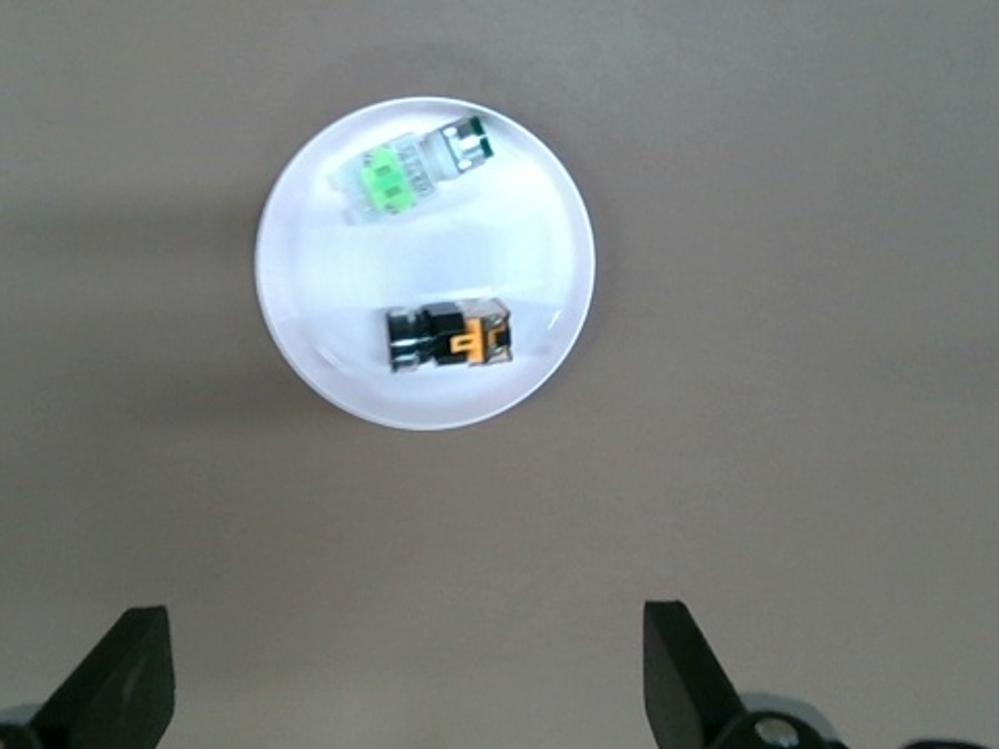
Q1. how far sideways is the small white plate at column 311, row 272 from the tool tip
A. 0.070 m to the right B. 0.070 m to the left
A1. B

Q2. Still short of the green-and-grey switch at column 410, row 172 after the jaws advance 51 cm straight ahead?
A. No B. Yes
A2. A

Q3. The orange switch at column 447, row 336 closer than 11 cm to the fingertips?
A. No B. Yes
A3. A

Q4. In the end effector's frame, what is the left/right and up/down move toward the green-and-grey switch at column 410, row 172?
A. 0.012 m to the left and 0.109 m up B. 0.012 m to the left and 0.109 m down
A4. A

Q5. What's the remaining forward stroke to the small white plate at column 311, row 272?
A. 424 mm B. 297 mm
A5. B

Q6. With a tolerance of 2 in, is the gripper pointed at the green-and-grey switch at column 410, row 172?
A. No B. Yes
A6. A

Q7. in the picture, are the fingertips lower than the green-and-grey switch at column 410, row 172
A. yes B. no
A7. A

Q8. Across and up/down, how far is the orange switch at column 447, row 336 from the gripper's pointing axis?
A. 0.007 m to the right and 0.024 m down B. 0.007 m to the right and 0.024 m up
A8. B

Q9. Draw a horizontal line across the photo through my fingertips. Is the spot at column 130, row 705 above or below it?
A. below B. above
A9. A

